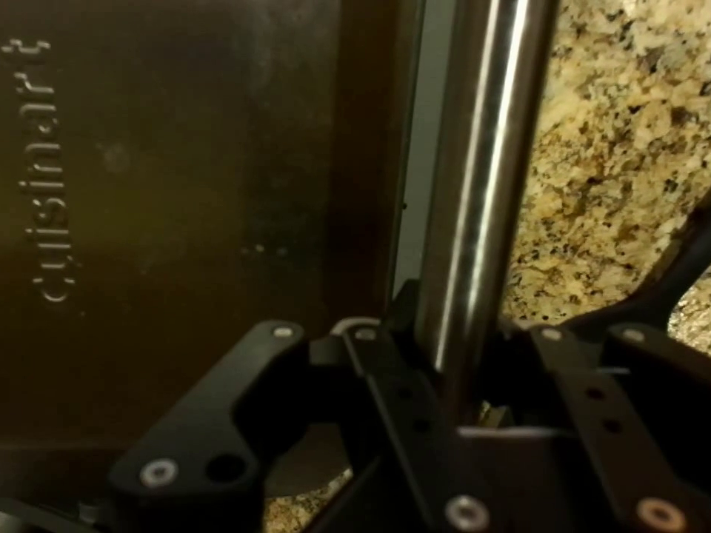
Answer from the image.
**Question:** Relative to the camera, is the spot at (378, 379) nearer than the spot at (246, 180)? Write 1 for yes and 0 for no.
**Answer:** 1

**Question:** Compare the spot at (330, 337) with the lid at (173, 185): which one is closer to the camera?
**Answer:** spot at (330, 337)

**Question:** Depth reading at the spot at (346, 172) in millimetres?
**Answer:** 163

**Question:** What's the depth to the spot at (194, 93) in millimetres?
**Answer:** 148

**Question:** Compute the depth of the spot at (150, 72) in camera coordinates. In millimetres, please.
**Answer:** 144

**Question:** What's the depth to the spot at (647, 272) in millimetres?
**Answer:** 351

